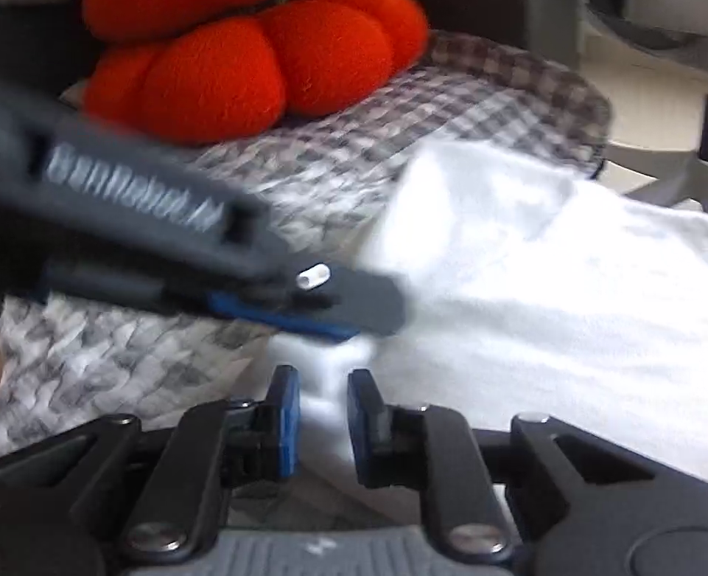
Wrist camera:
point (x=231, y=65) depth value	16.6 inches
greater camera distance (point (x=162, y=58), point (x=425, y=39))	point (x=425, y=39)
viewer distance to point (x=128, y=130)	18.6 inches
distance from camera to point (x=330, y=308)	5.9 inches
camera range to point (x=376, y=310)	6.3 inches
